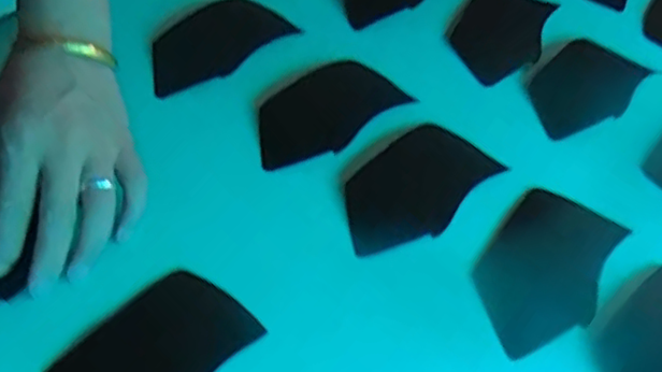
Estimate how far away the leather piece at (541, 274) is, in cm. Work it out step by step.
Opposite edges: (584, 206), (508, 357)
Physical size ≈ 11.2 cm
Size in the image = √((584 - 508)² + (357 - 206)²) = 169 px
Focal length ≈ 700 px
Depth = focal length · physical size / size in the image = 700 · 11.2 / 169 = 46.4 cm
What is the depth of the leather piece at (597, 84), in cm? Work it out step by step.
Opposite edges: (627, 59), (549, 137)
Physical size ≈ 9.0 cm
Size in the image = √((627 - 549)² + (137 - 59)²) = 110 px
Depth = focal length · physical size / size in the image = 700 · 9.0 / 110 = 57.3 cm
